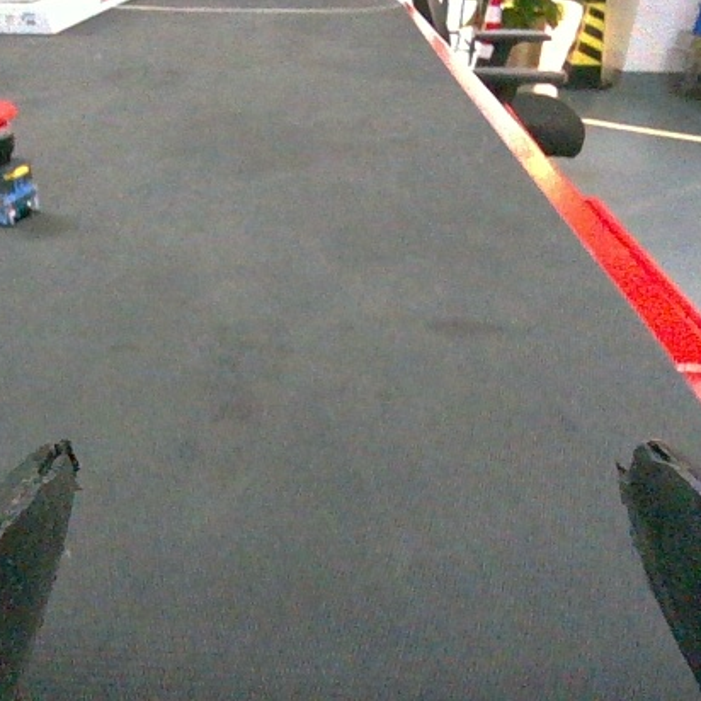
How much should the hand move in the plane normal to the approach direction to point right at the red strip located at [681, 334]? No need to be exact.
21 cm to the right, then 14 cm down
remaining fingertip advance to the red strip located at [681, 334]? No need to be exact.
25 cm
